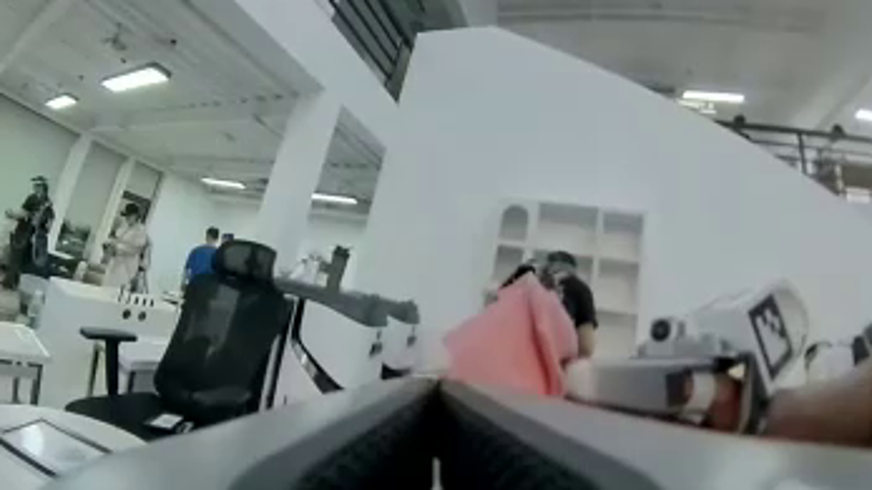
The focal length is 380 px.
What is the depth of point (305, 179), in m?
2.54
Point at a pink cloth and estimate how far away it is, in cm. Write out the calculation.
Location: (521, 343)
Opposite edges: (460, 324), (577, 342)
Span in pixels = sqrt((577 - 460)^2 + (342 - 324)^2) = 118 px
Physical span: about 6.5 cm
Depth = focal length * physical span / span in pixels = 380 * 6.5 / 118 = 20.9 cm
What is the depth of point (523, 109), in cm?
310.1
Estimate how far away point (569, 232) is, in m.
2.51
